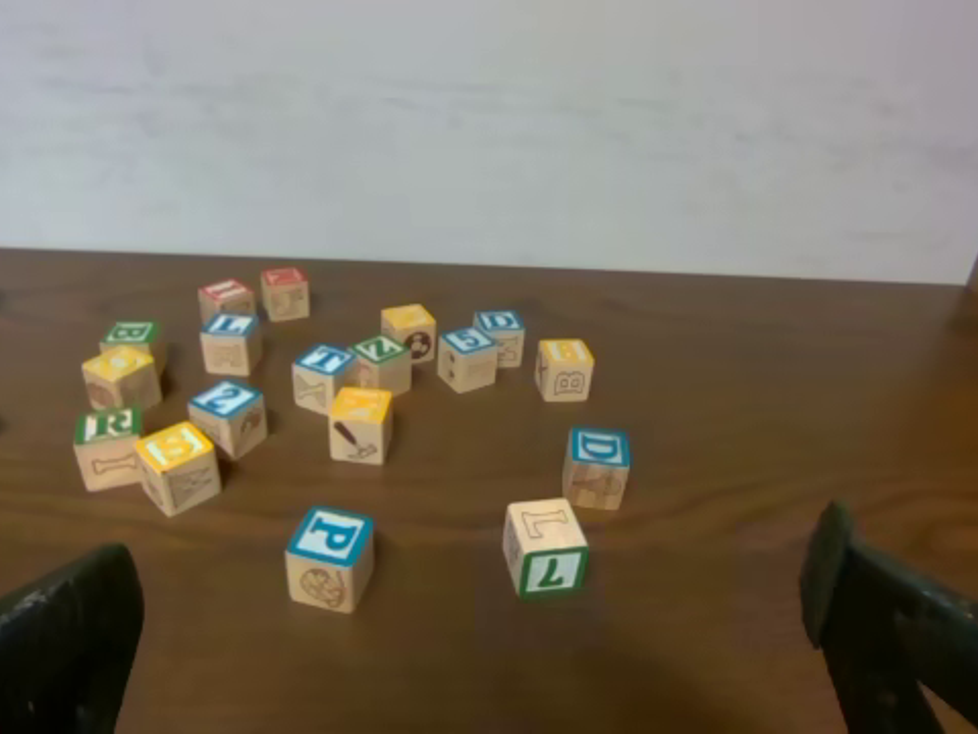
Give the straight-line distance between the yellow-faced cube at pixel x=359, y=414 and the tool tip.
A. 0.569 m
B. 0.269 m
=> B
